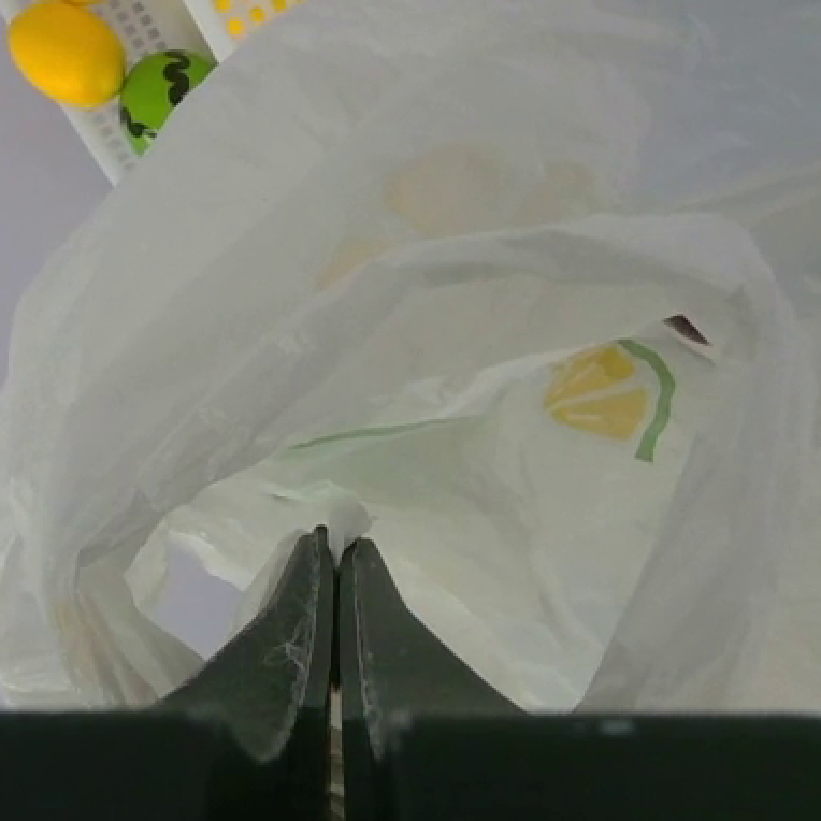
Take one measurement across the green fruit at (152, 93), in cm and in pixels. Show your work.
Physical size ≈ 6.8 cm
Edge pixels: (123, 129), (186, 52)
Size in pixels = √((186 - 123)² + (129 - 52)²) = 99 px
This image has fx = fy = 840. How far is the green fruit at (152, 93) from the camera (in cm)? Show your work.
Depth = focal length × physical size / size in pixels = 840 × 6.8 / 99 = 57.7 cm
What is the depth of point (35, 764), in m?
0.032
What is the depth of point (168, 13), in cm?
60.3
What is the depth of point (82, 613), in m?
0.132
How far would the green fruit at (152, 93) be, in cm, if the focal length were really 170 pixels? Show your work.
Depth = focal length × physical size / size in pixels = 170 × 6.8 / 99 = 11.7 cm
